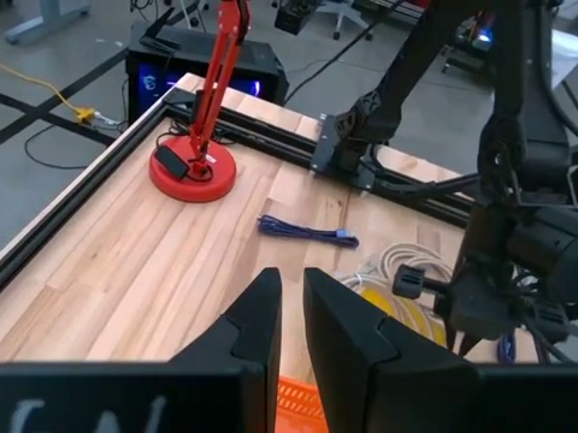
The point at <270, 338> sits 6.7 centimeters from the camera.
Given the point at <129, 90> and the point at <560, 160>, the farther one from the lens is the point at <129, 90>.
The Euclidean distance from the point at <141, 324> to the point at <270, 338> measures 45.2 centimeters.
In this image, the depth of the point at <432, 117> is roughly 305.3 centimeters.
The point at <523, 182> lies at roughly 39.5 centimeters from the camera.
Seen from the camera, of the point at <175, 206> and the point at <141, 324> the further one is the point at <175, 206>.
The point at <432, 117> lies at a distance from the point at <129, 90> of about 238.0 centimeters.
